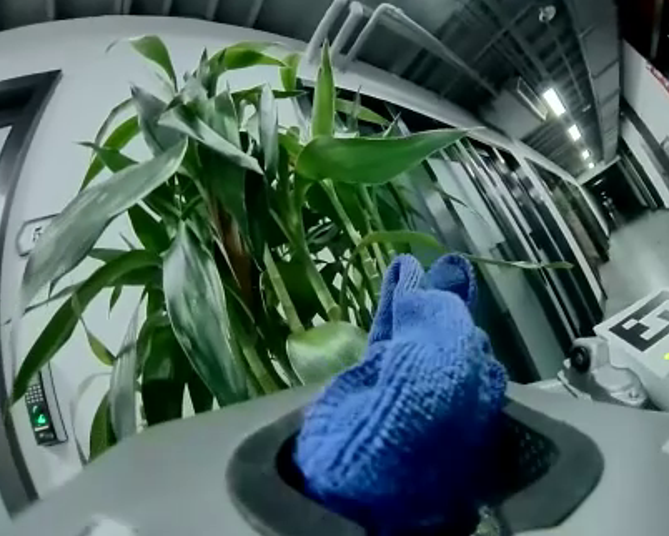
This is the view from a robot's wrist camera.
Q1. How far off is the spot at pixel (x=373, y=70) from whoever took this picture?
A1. It's about 185.3 cm away.

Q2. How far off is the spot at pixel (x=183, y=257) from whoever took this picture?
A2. It's about 19.0 cm away.

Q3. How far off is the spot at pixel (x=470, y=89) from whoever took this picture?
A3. It's about 229.0 cm away.

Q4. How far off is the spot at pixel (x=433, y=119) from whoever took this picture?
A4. It's about 180.8 cm away.

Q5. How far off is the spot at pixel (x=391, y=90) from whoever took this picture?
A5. It's about 179.7 cm away.

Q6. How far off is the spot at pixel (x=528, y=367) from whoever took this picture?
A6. It's about 107.4 cm away.

